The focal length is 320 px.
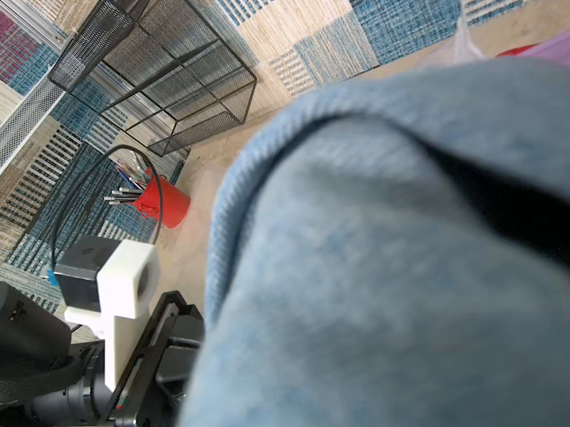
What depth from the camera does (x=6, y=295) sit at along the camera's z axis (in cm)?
20.1

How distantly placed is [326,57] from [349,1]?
0.11 meters

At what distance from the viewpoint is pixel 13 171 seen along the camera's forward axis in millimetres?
665

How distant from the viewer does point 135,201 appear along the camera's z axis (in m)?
0.70

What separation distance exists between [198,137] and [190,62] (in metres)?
0.16

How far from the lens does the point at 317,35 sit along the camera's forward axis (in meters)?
0.60

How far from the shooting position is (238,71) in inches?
27.32

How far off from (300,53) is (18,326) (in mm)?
614

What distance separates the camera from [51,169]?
725 millimetres

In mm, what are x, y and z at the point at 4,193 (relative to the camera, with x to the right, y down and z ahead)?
(-626, -41, 652)

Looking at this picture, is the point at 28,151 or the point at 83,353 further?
the point at 28,151

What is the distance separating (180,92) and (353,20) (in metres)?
0.44

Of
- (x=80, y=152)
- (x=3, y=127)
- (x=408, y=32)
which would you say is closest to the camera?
(x=408, y=32)

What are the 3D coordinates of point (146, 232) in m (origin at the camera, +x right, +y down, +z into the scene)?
(-0.411, 0.050, 0.905)

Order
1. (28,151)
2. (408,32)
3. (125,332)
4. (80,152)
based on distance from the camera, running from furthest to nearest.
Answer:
(80,152), (28,151), (408,32), (125,332)

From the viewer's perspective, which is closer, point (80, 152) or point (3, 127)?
point (3, 127)

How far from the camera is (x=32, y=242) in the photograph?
0.69 m

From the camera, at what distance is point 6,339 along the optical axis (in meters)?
0.20

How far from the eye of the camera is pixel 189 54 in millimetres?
598

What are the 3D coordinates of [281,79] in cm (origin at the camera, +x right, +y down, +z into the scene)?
(-1.1, -28.1, 70.4)

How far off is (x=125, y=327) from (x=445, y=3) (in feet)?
1.99

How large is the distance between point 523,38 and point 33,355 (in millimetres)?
646

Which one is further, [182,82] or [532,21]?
[182,82]
